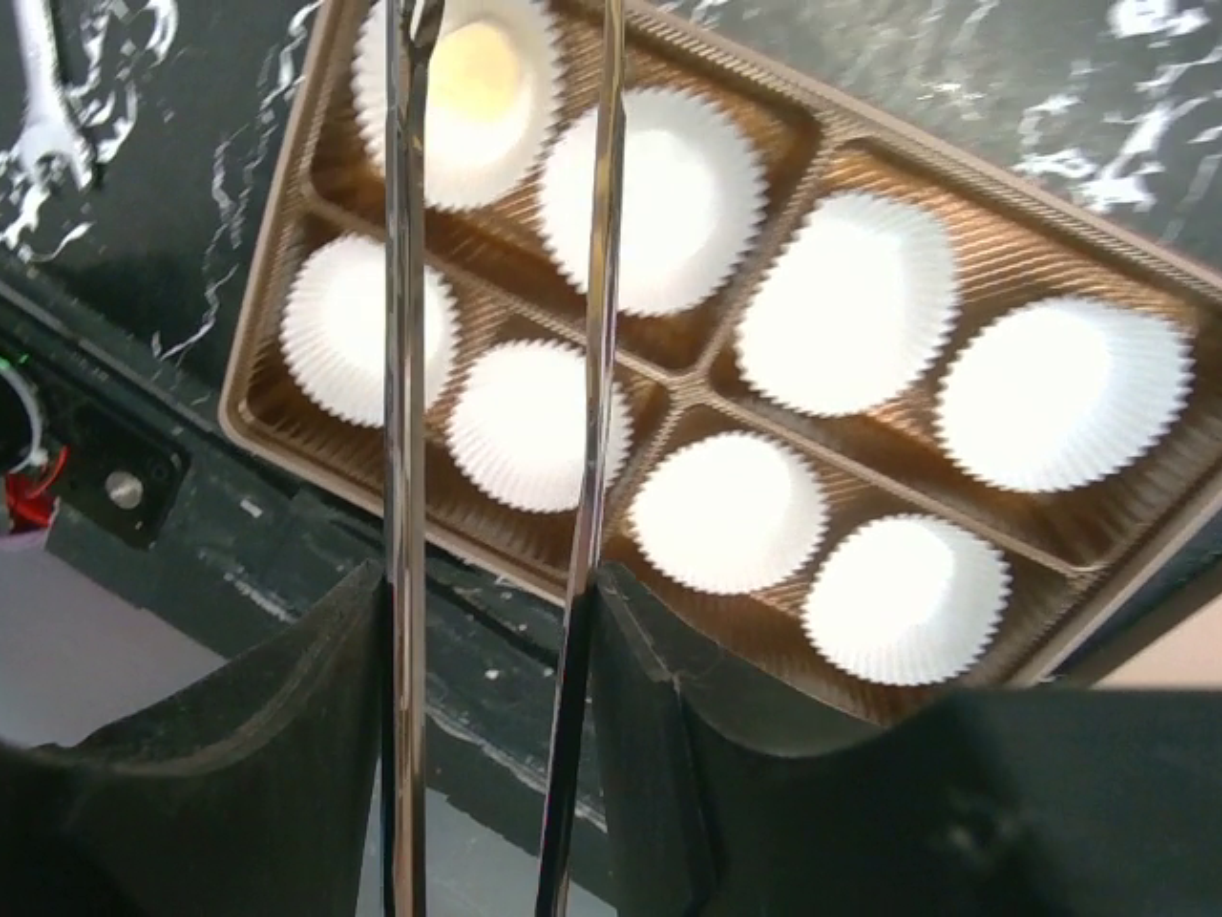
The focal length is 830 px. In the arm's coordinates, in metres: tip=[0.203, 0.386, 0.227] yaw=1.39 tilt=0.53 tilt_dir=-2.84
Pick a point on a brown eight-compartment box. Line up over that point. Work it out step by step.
Brown eight-compartment box: at (1085, 539)
Where the gripper would land: (623, 313)
Gap right in the picture ≈ 0.171 m
Gap up in the picture ≈ -0.063 m
Picture right, in the arm's axes = (cos(yaw), sin(yaw)) = (cos(1.39), sin(1.39)) = (0.180, 0.984)
Picture up, in the arm's axes = (-sin(yaw), cos(yaw)) = (-0.984, 0.180)
Move = gap right * picture right + gap up * picture up = 0.171 * (0.180, 0.984) + (-0.063) * (-0.984, 0.180) = (0.093, 0.157) m
Target = tip + move = (0.203, 0.386) + (0.093, 0.157) = (0.296, 0.543) m
Distance to move = sqrt(0.093^2 + 0.157^2) = 0.182 m
Lined up before moving (within 0.02 m)? 0.182 >= 0.02, so no
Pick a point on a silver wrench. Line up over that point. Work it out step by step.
Silver wrench: at (50, 148)
Where the gripper would land: (623, 313)
Gap right in the picture ≈ -0.252 m
Gap up in the picture ≈ 0.062 m
Picture right, in the arm's axes = (cos(yaw), sin(yaw)) = (cos(1.39), sin(1.39)) = (0.180, 0.984)
Picture up, in the arm's axes = (-sin(yaw), cos(yaw)) = (-0.984, 0.180)
Move = gap right * picture right + gap up * picture up = -0.252 * (0.180, 0.984) + 0.062 * (-0.984, 0.180) = (-0.106, -0.237) m
Target = tip + move = (0.203, 0.386) + (-0.106, -0.237) = (0.097, 0.149) m
Distance to move = sqrt((-0.106)^2 + (-0.237)^2) = 0.260 m
Lined up before moving (within 0.02 m)? 0.260 >= 0.02, so no
